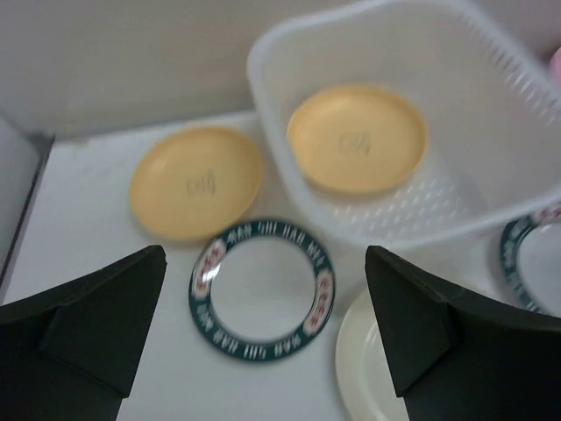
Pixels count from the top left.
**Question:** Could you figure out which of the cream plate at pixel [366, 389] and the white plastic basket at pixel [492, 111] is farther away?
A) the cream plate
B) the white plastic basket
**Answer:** B

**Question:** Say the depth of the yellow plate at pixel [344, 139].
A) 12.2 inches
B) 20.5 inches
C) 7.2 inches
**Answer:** B

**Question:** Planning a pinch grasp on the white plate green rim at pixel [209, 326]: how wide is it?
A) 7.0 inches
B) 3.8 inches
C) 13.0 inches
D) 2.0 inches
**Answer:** A

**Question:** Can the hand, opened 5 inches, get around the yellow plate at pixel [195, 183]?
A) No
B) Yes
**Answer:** A

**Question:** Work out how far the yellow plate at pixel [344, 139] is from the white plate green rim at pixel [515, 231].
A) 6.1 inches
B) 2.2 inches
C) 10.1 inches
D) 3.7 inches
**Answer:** C

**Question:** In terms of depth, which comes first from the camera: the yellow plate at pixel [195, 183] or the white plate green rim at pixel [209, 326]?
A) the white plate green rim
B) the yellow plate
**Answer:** A

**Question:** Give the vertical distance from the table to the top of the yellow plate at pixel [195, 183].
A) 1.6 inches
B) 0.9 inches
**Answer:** B

